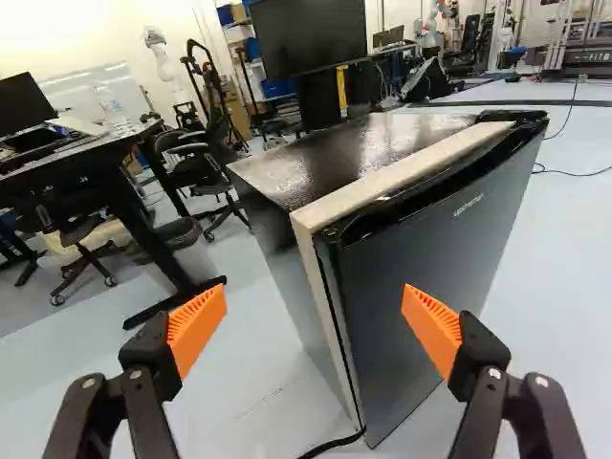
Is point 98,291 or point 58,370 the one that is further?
point 98,291

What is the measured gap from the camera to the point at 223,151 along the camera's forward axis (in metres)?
1.526

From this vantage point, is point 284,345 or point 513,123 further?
point 284,345

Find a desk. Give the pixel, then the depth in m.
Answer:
[81,151], 0.818 m

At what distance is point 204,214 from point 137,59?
3416 millimetres

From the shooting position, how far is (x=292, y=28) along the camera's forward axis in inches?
113.44

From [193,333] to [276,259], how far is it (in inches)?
13.95

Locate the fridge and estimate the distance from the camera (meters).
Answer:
(354, 148), 0.431 meters

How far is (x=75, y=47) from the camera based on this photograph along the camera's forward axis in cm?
302.3

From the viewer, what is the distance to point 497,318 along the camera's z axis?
0.881m

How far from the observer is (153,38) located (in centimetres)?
170.1

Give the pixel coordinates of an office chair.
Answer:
(203, 164)

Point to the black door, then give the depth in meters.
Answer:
(421, 277), 0.345 meters

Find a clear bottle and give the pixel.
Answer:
[112,107]

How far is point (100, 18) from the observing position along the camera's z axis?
119.87 inches

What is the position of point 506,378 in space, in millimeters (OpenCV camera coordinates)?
(89, 65, 104)

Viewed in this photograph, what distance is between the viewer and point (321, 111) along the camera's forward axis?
3732 mm

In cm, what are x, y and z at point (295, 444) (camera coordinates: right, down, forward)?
(-6.3, 63.4, 69.5)

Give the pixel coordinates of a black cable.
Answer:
[335,444]

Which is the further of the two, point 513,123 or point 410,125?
point 410,125

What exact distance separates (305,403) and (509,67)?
8.563 metres

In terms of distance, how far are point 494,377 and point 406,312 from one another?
0.248 feet

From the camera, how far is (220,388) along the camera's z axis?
2.789 ft
